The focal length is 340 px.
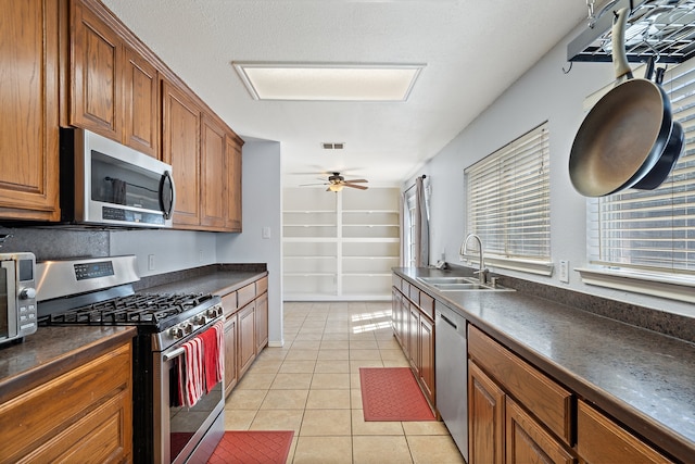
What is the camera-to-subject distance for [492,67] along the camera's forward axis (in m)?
2.14

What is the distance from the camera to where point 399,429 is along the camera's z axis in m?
2.25

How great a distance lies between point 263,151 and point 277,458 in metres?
3.01

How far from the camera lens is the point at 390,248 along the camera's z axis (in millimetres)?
6941

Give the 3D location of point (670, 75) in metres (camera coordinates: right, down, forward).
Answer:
(1.23, -0.59, 1.29)

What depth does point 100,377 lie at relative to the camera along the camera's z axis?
1227mm

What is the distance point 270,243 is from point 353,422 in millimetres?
2136

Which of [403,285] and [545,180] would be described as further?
[403,285]

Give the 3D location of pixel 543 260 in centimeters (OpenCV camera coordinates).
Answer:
(120, 17, 208)

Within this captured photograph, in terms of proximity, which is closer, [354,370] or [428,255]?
[354,370]

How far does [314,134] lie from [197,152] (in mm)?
1243

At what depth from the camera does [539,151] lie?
2.16m

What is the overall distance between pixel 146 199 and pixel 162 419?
3.70 feet

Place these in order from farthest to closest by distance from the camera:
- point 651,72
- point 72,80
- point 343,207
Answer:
point 343,207 > point 72,80 > point 651,72

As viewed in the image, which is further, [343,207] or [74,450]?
[343,207]

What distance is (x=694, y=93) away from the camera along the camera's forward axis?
1199 mm

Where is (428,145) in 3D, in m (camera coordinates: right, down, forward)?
(0.95, -1.02, 4.00)

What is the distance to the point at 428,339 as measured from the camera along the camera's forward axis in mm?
2459

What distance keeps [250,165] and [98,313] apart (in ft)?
8.59

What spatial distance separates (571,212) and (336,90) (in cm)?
181

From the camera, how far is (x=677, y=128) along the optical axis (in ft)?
3.28

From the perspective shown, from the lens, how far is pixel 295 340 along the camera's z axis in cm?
420

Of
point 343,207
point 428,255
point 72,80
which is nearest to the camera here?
point 72,80
